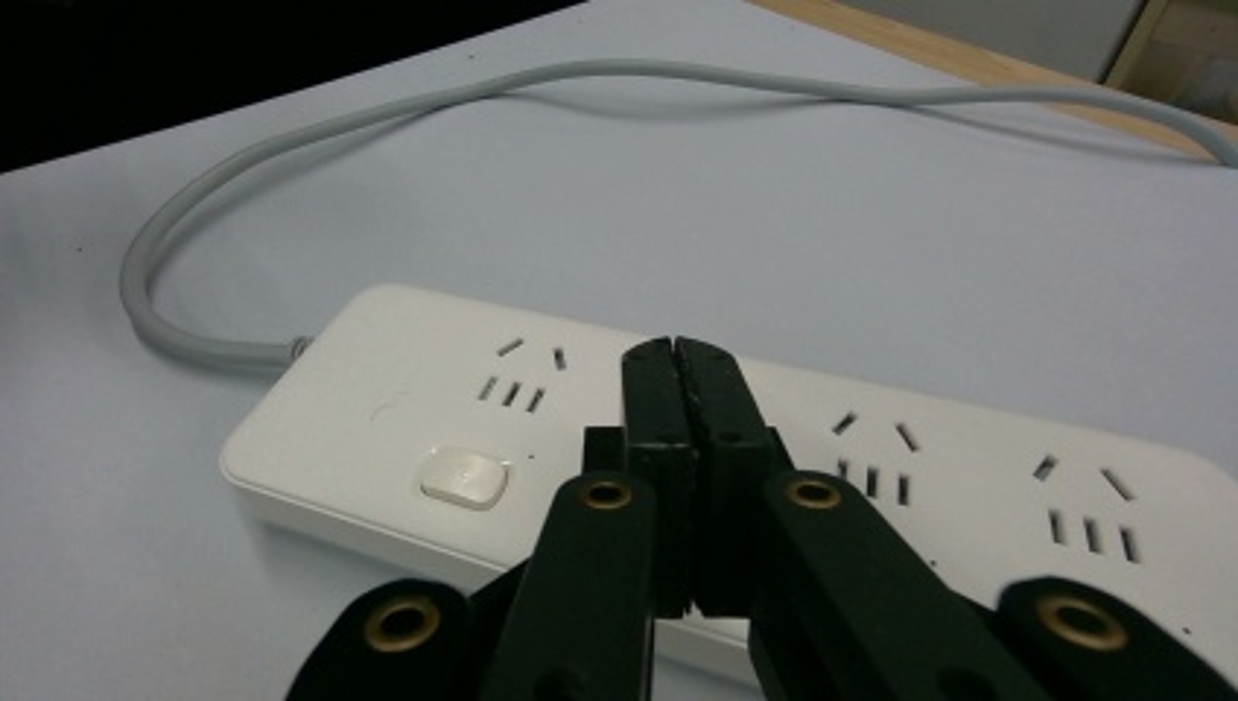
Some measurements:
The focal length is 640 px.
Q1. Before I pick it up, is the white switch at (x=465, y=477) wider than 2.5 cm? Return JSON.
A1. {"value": false}

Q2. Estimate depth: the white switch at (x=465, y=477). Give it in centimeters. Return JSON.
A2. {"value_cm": 13.5}

